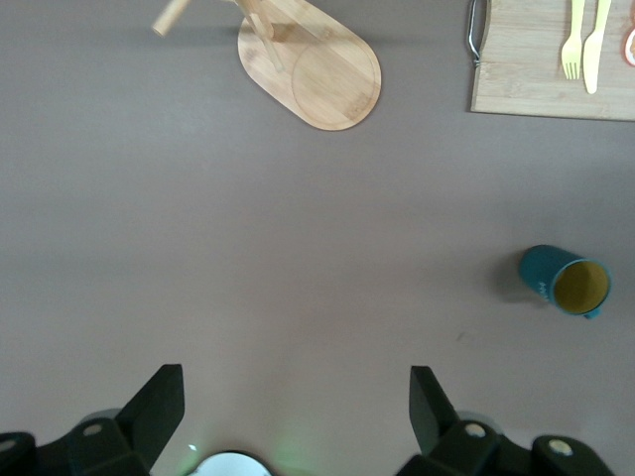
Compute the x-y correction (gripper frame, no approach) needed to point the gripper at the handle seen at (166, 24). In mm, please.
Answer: 116 mm left, then 226 mm up
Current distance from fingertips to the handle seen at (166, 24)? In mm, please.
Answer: about 303 mm
